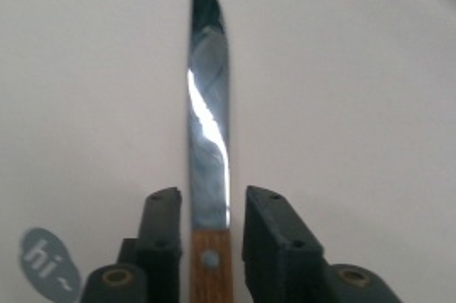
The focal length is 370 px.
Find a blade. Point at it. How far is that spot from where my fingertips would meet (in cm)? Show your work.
Where the fingertips would meet: pixel (207, 218), depth ~ 11.2 cm
Blade: pixel (206, 75), depth ~ 14.0 cm
Ahead = object depth - fingertip depth = 14.0 - 11.2 = 2.8 cm
Right of the fingertips ~ 0.2 cm
Down from the fingertips ~ -5.3 cm
Straight-line distance = sqrt(ahead**2 + right**2 + down**2) = sqrt(2.8**2 + 0.2**2 + (-5.3)**2) = 6.0 cm
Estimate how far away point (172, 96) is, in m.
0.14
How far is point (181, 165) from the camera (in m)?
0.14
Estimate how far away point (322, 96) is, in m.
0.13
